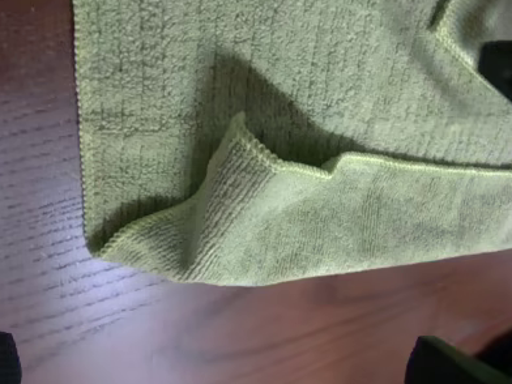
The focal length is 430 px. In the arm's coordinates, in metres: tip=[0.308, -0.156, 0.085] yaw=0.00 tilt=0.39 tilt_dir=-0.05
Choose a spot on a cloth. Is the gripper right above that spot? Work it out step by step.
Cloth: at (304, 148)
Going straight down, the gripper lands at: (116, 187)
Offset right in the picture ≈ 0.089 m
Offset up in the picture ≈ 0.007 m
Picture right, in the arm's axes = (cos(yaw), sin(yaw)) = (cos(0.00), sin(0.00)) = (1.000, 0.000)
Picture up, in the arm's axes = (-sin(yaw), cos(yaw)) = (0.000, 1.000)
Move = offset right × picture right + offset up × picture up = 0.089 × (1.000, 0.000) + 0.007 × (0.000, 1.000) = (0.089, 0.007) m
Goal = tip + move = (0.308, -0.156) + (0.089, 0.007) = (0.397, -0.149) m
Length of the move = √(0.089² + 0.007²) = 0.089 m
Lined up (within 0.02 m)? 0.089 ≥ 0.02, so no
